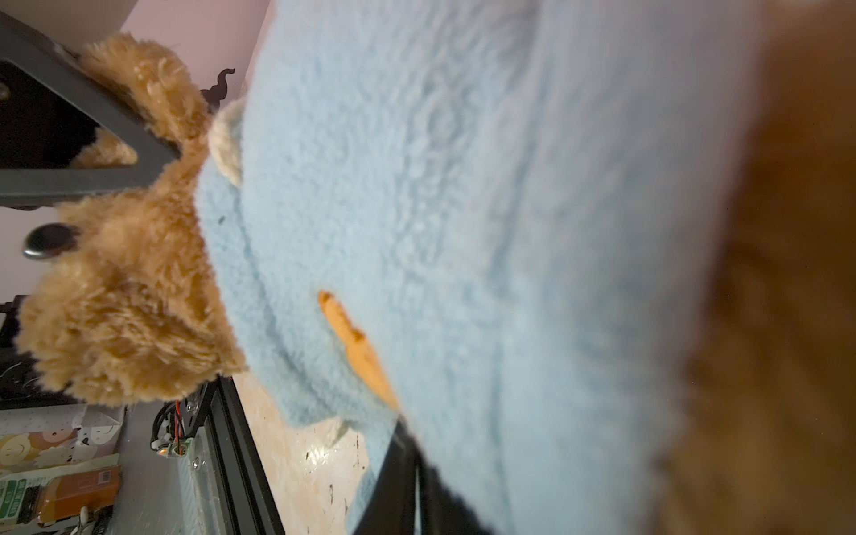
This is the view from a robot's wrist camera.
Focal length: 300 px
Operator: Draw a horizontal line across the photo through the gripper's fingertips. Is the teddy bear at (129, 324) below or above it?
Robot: Above.
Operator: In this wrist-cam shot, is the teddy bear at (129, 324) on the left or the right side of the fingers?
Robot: Left.
